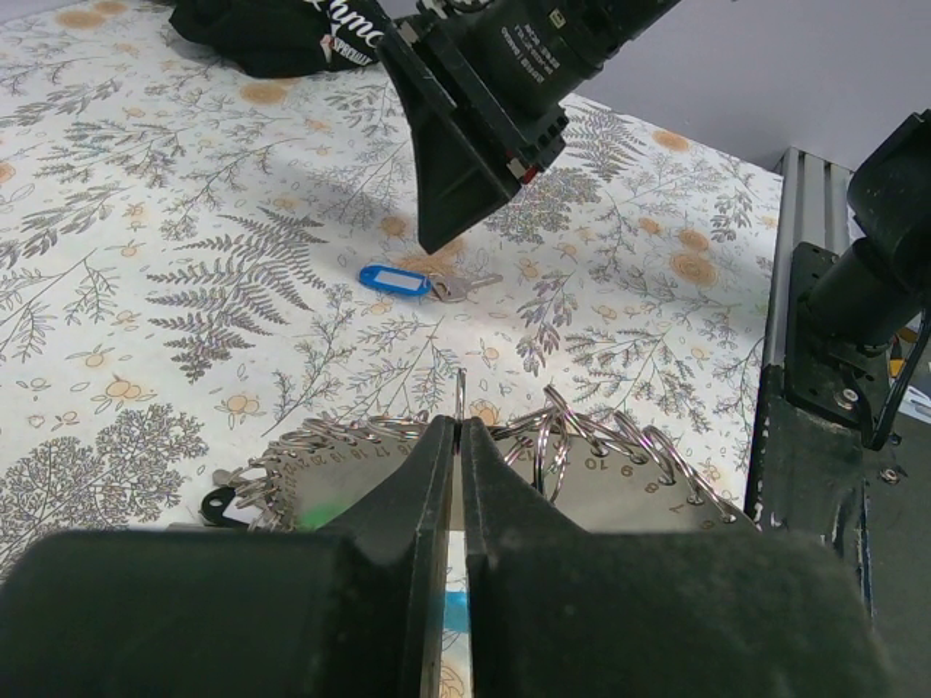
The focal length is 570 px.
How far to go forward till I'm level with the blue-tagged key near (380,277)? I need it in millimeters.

Approximately 195 mm.

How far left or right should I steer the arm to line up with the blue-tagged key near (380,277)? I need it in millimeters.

Left by 53 mm.

